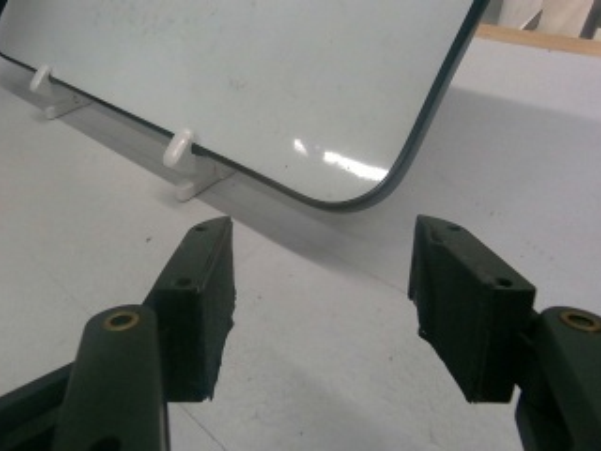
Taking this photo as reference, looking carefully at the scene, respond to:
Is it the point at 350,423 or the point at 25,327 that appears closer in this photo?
the point at 350,423

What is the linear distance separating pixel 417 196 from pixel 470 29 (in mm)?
88

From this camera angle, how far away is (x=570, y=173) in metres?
0.231

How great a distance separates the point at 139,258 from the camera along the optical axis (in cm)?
20.0

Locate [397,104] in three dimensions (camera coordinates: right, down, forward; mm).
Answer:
(40, -50, 169)

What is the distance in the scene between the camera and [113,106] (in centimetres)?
25.6

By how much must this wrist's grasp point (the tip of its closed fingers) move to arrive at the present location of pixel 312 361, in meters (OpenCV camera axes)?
(0.000, 0.044, 0.043)

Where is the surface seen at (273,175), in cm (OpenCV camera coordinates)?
(-1.3, -2.3, 19.0)

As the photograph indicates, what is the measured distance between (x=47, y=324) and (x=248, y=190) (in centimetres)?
11.9

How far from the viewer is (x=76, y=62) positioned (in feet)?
0.931

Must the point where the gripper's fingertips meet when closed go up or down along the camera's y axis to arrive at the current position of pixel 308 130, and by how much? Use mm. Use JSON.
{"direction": "up", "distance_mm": 52}

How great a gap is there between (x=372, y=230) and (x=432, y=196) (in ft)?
0.142

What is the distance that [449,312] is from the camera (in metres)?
0.085

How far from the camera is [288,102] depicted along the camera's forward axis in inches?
7.62

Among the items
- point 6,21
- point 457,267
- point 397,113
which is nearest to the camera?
point 457,267

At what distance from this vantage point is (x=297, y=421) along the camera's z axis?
0.140 meters

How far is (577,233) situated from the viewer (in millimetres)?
198

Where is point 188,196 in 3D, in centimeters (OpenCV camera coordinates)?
(-6.4, -1.7, 22.9)

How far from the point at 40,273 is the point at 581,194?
0.918ft

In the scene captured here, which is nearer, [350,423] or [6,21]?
[350,423]

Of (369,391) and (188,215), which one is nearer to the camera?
(369,391)

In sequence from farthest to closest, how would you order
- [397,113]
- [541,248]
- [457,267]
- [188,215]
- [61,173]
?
[61,173]
[188,215]
[541,248]
[397,113]
[457,267]

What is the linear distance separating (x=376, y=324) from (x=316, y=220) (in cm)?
6.7

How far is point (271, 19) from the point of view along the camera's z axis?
20.8cm

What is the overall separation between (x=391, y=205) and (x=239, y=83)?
10.2cm

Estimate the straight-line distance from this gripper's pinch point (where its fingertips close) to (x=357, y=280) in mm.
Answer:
76

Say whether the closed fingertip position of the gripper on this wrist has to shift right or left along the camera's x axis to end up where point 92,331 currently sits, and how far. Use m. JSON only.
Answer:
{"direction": "left", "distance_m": 0.039}
